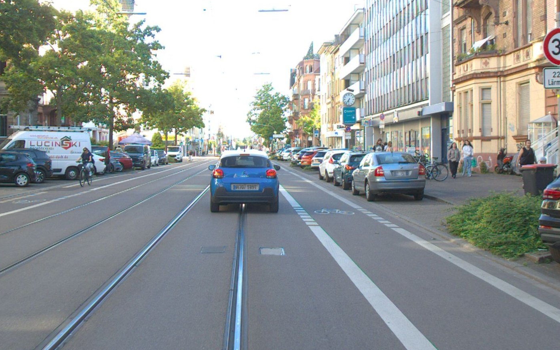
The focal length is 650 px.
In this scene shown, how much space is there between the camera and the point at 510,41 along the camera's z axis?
100 ft

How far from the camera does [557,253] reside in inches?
351

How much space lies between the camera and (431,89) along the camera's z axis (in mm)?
44126

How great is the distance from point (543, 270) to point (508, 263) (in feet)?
2.23

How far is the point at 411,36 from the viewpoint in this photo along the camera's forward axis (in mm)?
49034

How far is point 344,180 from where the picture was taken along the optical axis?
25716mm

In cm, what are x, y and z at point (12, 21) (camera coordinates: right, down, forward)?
(-821, -447, 1945)

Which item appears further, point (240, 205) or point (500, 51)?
point (500, 51)

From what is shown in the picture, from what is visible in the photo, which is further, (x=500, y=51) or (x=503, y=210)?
(x=500, y=51)

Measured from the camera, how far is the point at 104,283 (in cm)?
746

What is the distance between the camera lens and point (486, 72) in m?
31.6

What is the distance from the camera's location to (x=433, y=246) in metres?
10.9

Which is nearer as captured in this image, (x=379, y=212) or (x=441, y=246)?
(x=441, y=246)

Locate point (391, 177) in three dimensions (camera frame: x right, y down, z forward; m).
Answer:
(3.31, 0.06, 19.19)

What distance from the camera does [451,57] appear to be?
39587mm

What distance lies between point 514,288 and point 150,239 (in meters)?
6.14

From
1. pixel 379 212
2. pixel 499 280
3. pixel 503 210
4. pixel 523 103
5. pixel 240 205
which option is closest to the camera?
pixel 499 280

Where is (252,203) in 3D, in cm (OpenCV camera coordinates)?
(-64, 64, 1518)

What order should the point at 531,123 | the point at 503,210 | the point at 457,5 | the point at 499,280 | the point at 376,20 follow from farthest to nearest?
1. the point at 376,20
2. the point at 457,5
3. the point at 531,123
4. the point at 503,210
5. the point at 499,280

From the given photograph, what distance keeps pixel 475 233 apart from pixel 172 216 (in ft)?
22.3

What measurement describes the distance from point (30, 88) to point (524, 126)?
24.2 metres

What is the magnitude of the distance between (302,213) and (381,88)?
45.1 metres

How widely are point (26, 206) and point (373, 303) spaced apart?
567 inches
